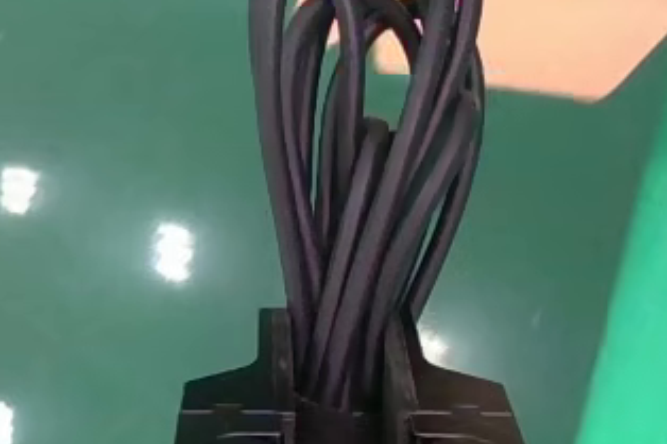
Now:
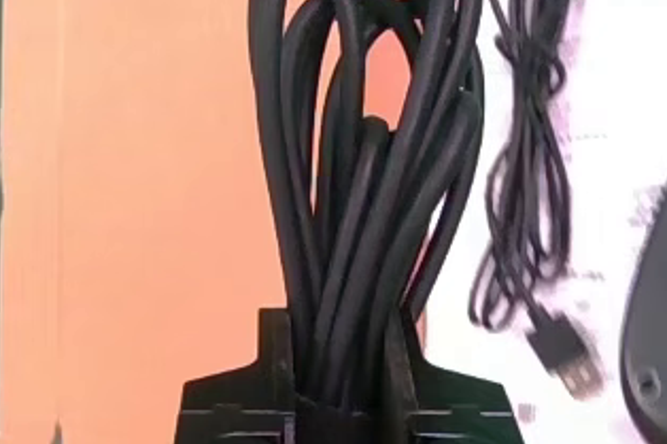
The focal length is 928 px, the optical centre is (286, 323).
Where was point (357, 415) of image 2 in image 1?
moved
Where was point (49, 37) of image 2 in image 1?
out of view
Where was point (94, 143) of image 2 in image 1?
out of view
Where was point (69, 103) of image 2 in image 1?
out of view
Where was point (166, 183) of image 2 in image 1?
out of view
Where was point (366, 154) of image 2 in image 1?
moved
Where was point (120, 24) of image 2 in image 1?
out of view
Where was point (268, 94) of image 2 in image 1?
moved
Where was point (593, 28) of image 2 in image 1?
out of view
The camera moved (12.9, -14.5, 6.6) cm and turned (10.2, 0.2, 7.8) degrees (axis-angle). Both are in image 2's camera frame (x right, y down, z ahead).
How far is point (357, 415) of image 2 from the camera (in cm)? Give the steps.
Same point in image 1: it moved, so can't triangulate
Estimated depth ≈ 15.2 cm
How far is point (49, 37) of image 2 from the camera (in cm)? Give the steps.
Same point in image 1: out of view, so can't triangulate
Estimated depth ≈ 47.0 cm
